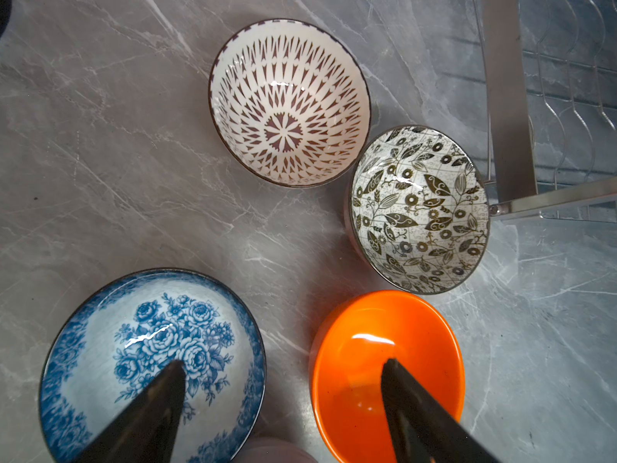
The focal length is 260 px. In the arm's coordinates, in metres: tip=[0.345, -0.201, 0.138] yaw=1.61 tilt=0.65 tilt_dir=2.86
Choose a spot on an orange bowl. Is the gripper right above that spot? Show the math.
Orange bowl: pixel (384, 325)
Going straight down, the gripper lands at: (261, 332)
Gap right in the picture ≈ 0.097 m
Gap up in the picture ≈ -0.005 m (measured parallel to the ground, though from here the point appears above the landing spot)
Picture right, in the arm's axes = (cos(yaw), sin(yaw)) = (cos(1.61), sin(1.61)) = (-0.039, 0.999)
Picture up, in the arm's axes = (-sin(yaw), cos(yaw)) = (-0.999, -0.039)
Move = gap right × picture right + gap up × picture up = 0.097 × (-0.039, 0.999) + (-0.005) × (-0.999, -0.039) = (0.001, 0.097) m
Goal = tip + move = (0.345, -0.201) + (0.001, 0.097) = (0.346, -0.104) m
Length of the move = √(0.001² + 0.097²) = 0.097 m
Lined up (within 0.02 m)? 0.097 ≥ 0.02, so no
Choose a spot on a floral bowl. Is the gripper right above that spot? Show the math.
Floral bowl: pixel (163, 315)
Going straight down, the gripper lands at: (261, 332)
Gap right in the picture ≈ -0.065 m
Gap up in the picture ≈ 0.006 m
Picture right, in the arm's axes = (cos(yaw), sin(yaw)) = (cos(1.61), sin(1.61)) = (-0.039, 0.999)
Picture up, in the arm's axes = (-sin(yaw), cos(yaw)) = (-0.999, -0.039)
Move = gap right × picture right + gap up × picture up = -0.065 × (-0.039, 0.999) + 0.006 × (-0.999, -0.039) = (-0.003, -0.065) m
Goal = tip + move = (0.345, -0.201) + (-0.003, -0.065) = (0.342, -0.266) m
Length of the move = √((-0.003)² + (-0.065)²) = 0.065 m
Lined up (within 0.02 m)? 0.065 ≥ 0.02, so no
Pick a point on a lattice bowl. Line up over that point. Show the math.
Lattice bowl: pixel (289, 100)
Going straight down, the gripper lands at: (261, 332)
Gap right in the picture ≈ 0.028 m
Gap up in the picture ≈ 0.168 m
Picture right, in the arm's axes = (cos(yaw), sin(yaw)) = (cos(1.61), sin(1.61)) = (-0.039, 0.999)
Picture up, in the arm's axes = (-sin(yaw), cos(yaw)) = (-0.999, -0.039)
Move = gap right × picture right + gap up × picture up = 0.028 × (-0.039, 0.999) + 0.168 × (-0.999, -0.039) = (-0.169, 0.021) m
Goal = tip + move = (0.345, -0.201) + (-0.169, 0.021) = (0.176, -0.180) m
Length of the move = √((-0.169)² + 0.021²) = 0.170 m
Already lined up (within 0.02 m)? 0.170 ≥ 0.02, so no
